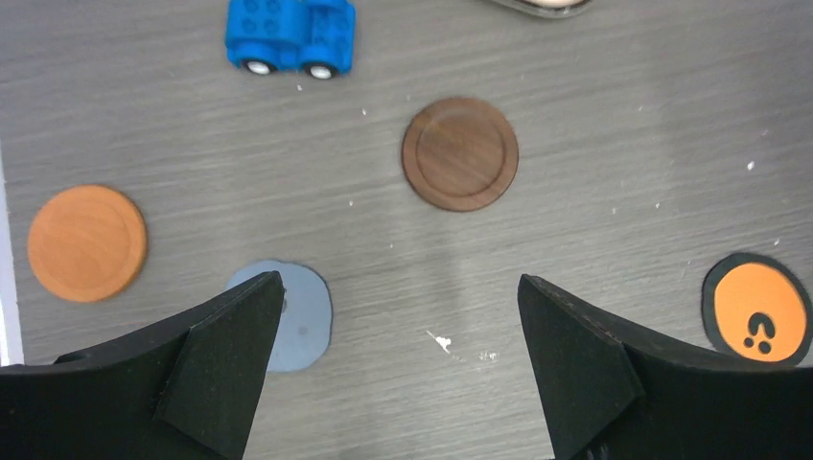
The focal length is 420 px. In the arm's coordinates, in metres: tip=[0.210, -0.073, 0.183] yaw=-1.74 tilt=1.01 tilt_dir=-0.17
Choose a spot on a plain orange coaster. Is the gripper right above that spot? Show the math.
Plain orange coaster: pixel (88, 229)
Spot straight below the gripper: (403, 285)
Gap right in the image ≈ -0.243 m
Gap up in the image ≈ 0.044 m
Image right, in the arm's axes = (cos(yaw), sin(yaw)) = (cos(-1.74), sin(-1.74)) = (-0.168, -0.986)
Image up, in the arm's axes = (-sin(yaw), cos(yaw)) = (0.986, -0.168)
Move = gap right × image right + gap up × image up = -0.243 × (-0.168, -0.986) + 0.044 × (0.986, -0.168) = (0.084, 0.232) m
Target = tip + move = (0.210, -0.073) + (0.084, 0.232) = (0.294, 0.159) m
Distance to move = √(0.084² + 0.232²) = 0.247 m
Lined up (within 0.02 m)? 0.247 ≥ 0.02, so no
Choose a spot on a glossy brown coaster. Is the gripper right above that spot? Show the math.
Glossy brown coaster: pixel (458, 149)
Spot straight below the gripper: (403, 285)
Gap right in the image ≈ 0.043 m
Gap up in the image ≈ 0.104 m
Image right, in the arm's axes = (cos(yaw), sin(yaw)) = (cos(-1.74), sin(-1.74)) = (-0.168, -0.986)
Image up, in the arm's axes = (-sin(yaw), cos(yaw)) = (0.986, -0.168)
Move = gap right × image right + gap up × image up = 0.043 × (-0.168, -0.986) + 0.104 × (0.986, -0.168) = (0.095, -0.060) m
Target = tip + move = (0.210, -0.073) + (0.095, -0.060) = (0.305, -0.133) m
Distance to move = √(0.095² + (-0.060)²) = 0.112 m
Lined up (within 0.02 m)? 0.112 ≥ 0.02, so no
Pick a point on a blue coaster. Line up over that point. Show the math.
Blue coaster: pixel (303, 333)
Spot straight below the gripper: (403, 285)
Gap right in the image ≈ -0.076 m
Gap up in the image ≈ -0.035 m
Image right, in the arm's axes = (cos(yaw), sin(yaw)) = (cos(-1.74), sin(-1.74)) = (-0.168, -0.986)
Image up, in the arm's axes = (-sin(yaw), cos(yaw)) = (0.986, -0.168)
Move = gap right × image right + gap up × image up = -0.076 × (-0.168, -0.986) + (-0.035) × (0.986, -0.168) = (-0.022, 0.081) m
Target = tip + move = (0.210, -0.073) + (-0.022, 0.081) = (0.188, 0.008) m
Distance to move = √((-0.022)² + 0.081²) = 0.084 m
Lined up to begin with (within 0.02 m)? 0.084 ≥ 0.02, so no
